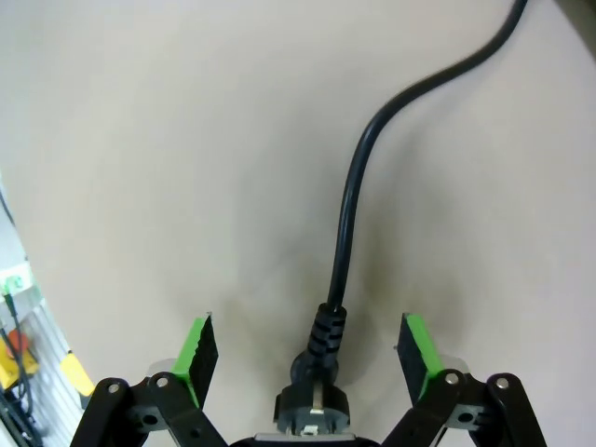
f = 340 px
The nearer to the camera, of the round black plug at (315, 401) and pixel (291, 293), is the round black plug at (315, 401).
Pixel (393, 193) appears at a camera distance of 15.1cm.
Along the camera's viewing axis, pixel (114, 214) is 18.0cm out.
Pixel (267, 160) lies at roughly 16.0cm from the camera.
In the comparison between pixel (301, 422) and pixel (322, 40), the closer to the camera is pixel (301, 422).
